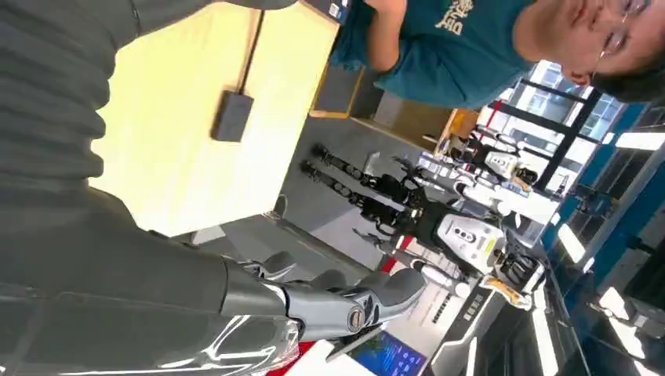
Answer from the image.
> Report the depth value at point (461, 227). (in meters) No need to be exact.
2.09 m
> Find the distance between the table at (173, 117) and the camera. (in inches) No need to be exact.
16 in
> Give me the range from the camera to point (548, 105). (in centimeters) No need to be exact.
525 cm
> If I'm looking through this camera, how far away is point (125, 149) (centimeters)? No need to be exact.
37 cm
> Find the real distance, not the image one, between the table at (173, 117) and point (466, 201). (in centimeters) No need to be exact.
215 cm
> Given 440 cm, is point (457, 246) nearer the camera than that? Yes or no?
Yes
